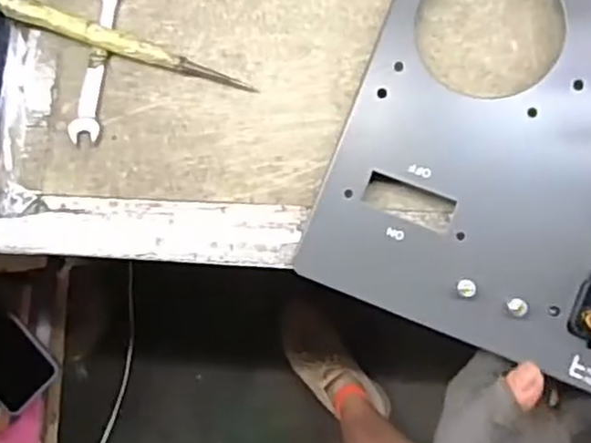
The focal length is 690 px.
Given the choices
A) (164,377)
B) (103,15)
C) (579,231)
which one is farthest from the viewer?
(164,377)

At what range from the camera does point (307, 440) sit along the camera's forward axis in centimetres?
122.7

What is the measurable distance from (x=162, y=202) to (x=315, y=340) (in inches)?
30.53

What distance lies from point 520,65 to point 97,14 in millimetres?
280

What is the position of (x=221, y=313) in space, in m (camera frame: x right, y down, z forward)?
(-0.127, 0.153, 1.177)

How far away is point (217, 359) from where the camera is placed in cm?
119.6

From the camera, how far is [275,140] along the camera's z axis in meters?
0.447

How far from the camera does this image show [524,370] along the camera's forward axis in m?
0.395

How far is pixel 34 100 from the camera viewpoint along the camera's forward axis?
46.2 centimetres

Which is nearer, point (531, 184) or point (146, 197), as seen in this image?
point (531, 184)

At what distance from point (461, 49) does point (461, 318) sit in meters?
0.166

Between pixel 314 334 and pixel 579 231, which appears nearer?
pixel 579 231

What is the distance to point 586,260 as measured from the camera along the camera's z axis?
405 mm

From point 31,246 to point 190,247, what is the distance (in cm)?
11.1

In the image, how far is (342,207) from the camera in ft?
1.380

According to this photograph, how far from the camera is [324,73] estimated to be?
0.442 m

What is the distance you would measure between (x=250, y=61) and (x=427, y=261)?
170mm

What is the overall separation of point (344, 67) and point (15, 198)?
0.784ft

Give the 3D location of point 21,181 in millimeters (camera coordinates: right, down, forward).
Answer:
(-187, -27, 464)

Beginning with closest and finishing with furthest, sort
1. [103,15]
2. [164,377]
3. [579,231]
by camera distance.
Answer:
[579,231]
[103,15]
[164,377]

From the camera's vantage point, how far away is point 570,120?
0.406 meters

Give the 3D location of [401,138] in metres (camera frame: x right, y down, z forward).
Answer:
(0.064, -0.051, 0.417)

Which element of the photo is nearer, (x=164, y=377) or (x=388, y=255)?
(x=388, y=255)
